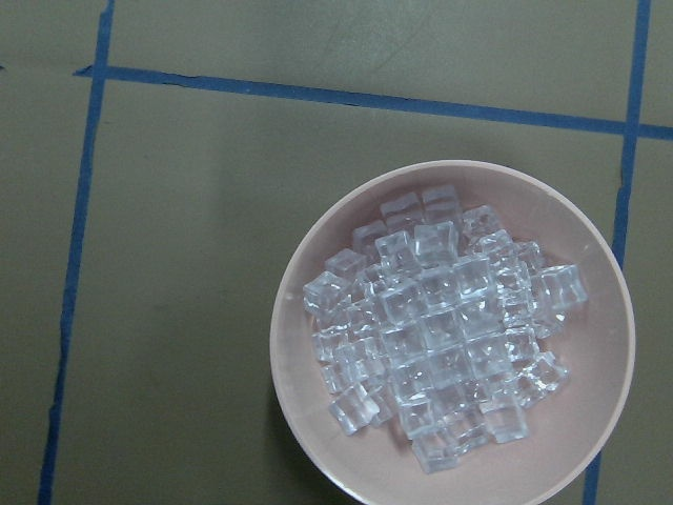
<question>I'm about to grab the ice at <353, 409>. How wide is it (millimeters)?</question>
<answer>About 24 millimeters, judging by the image.</answer>
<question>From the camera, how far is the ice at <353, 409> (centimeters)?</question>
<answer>Approximately 31.9 centimeters.</answer>
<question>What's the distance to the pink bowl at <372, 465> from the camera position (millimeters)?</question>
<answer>Estimated at 303 millimeters.</answer>
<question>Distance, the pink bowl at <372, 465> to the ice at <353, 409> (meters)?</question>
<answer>The distance is about 0.035 meters.</answer>
